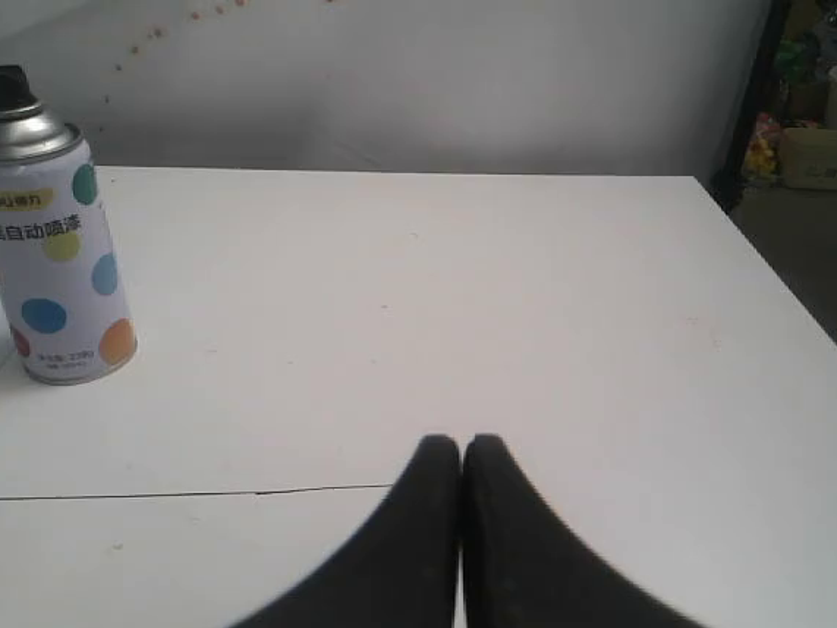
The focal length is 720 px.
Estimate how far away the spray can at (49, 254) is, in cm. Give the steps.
Physical size ≈ 16.6 cm
Edges: (3, 66), (81, 382)
Apparent size = √((81 - 3)² + (382 - 66)²) = 325 px
Depth = focal length × physical size / apparent size = 720 × 16.6 / 325 = 36.8 cm
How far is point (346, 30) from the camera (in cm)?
68.9
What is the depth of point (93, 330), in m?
0.395
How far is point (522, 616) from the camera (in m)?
0.064
